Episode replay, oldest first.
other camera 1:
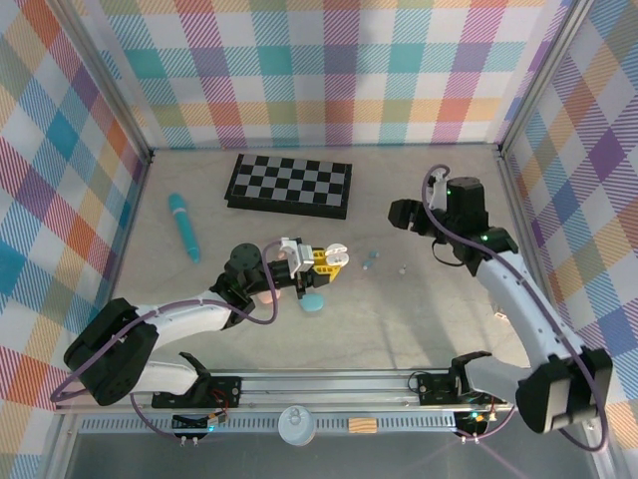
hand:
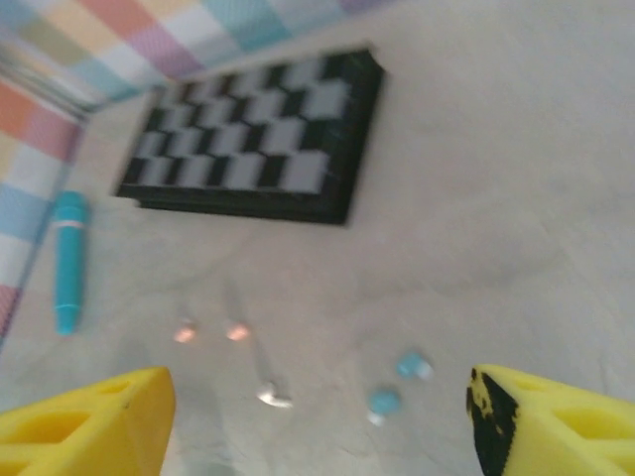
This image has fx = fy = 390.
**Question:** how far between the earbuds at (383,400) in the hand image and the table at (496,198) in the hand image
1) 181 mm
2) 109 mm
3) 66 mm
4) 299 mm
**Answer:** 1)

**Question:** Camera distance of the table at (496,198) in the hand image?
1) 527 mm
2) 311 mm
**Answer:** 2)

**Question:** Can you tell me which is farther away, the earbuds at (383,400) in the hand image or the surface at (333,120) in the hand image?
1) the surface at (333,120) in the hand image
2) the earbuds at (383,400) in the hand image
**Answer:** 1)

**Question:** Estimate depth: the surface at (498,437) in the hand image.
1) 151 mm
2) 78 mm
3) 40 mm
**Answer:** 2)

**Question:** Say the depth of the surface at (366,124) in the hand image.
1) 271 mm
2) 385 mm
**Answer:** 2)

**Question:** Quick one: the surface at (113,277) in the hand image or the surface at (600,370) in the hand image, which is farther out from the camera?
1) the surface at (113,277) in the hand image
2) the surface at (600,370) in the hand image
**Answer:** 1)

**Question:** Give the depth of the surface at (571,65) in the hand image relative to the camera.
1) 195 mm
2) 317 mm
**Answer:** 2)

